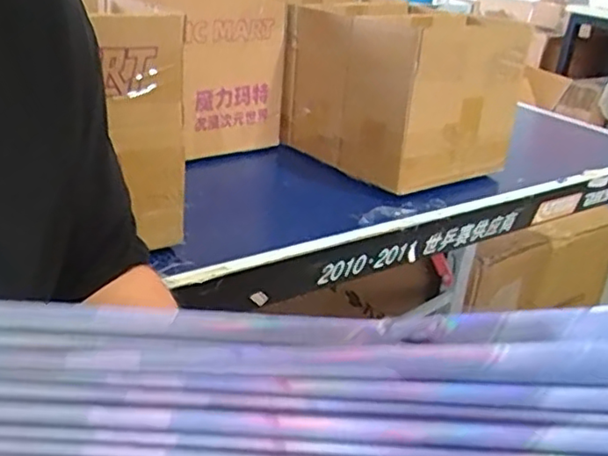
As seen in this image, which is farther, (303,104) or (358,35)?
(303,104)

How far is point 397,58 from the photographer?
0.75 metres

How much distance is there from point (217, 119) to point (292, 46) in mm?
145

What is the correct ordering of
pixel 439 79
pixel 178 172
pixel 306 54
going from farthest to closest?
pixel 306 54, pixel 439 79, pixel 178 172

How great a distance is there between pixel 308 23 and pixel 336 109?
120 mm

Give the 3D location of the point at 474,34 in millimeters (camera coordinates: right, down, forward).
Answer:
(217, -246, 847)

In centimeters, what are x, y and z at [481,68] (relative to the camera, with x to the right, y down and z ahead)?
(21.7, -19.6, 81.6)

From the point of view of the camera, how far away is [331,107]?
862 mm

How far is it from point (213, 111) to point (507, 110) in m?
0.37

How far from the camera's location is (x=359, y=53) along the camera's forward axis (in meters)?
0.80

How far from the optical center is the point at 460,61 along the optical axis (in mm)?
807

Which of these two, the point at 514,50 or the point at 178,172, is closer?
the point at 178,172

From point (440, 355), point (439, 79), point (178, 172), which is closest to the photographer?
point (440, 355)

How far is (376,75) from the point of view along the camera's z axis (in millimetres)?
784

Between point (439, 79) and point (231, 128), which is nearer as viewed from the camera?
point (439, 79)

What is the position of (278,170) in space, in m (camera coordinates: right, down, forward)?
(-0.036, -0.083, 0.934)

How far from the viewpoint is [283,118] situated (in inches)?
36.83

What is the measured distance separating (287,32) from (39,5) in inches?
26.44

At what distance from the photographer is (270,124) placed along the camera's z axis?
93.4 centimetres

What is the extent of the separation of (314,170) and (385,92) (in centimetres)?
17.5

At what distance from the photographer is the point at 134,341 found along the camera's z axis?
0.11 metres

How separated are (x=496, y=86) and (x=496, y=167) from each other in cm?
11.9

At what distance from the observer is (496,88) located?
0.83 metres
